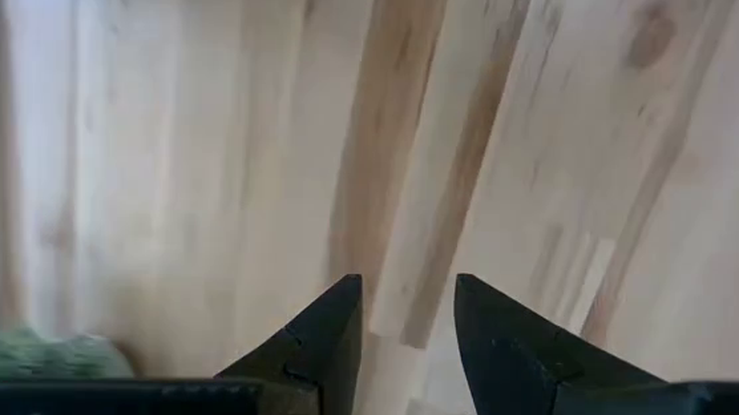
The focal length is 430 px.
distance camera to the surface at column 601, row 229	25cm.
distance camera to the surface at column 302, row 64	28cm.
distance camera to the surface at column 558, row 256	26cm.
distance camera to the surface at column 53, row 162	36cm.
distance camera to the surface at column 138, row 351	38cm.
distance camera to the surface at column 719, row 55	22cm.
